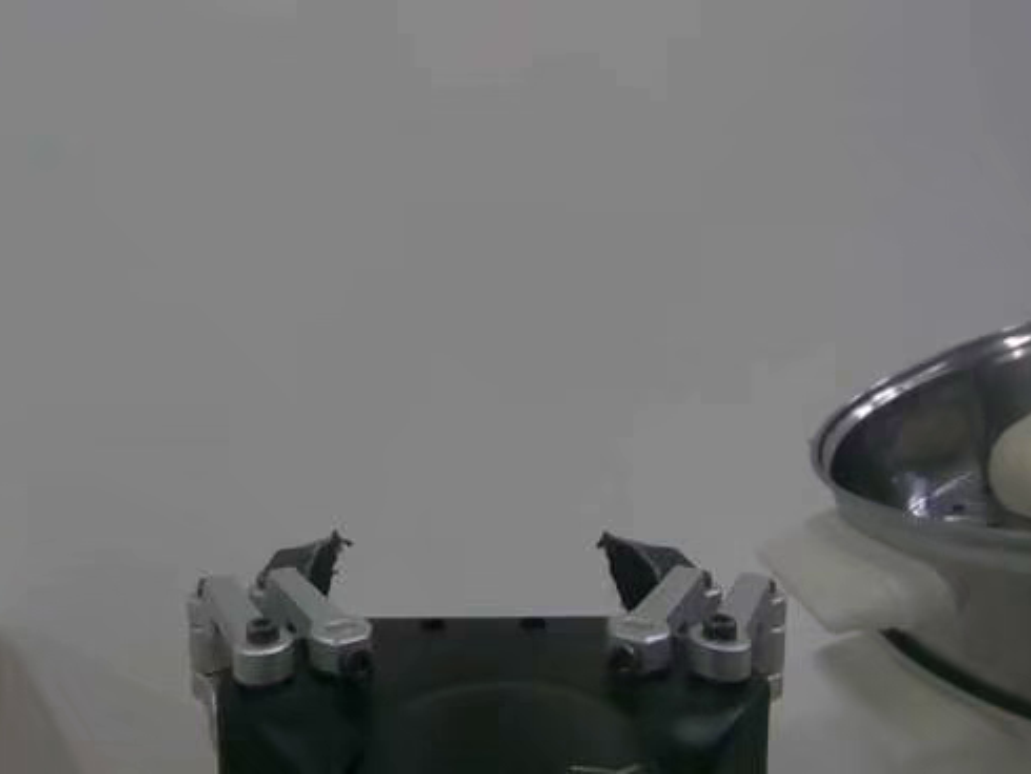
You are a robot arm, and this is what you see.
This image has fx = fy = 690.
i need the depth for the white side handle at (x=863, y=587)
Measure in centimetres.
27.1 cm or so.

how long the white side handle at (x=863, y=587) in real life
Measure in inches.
I'd say 2.8 in.

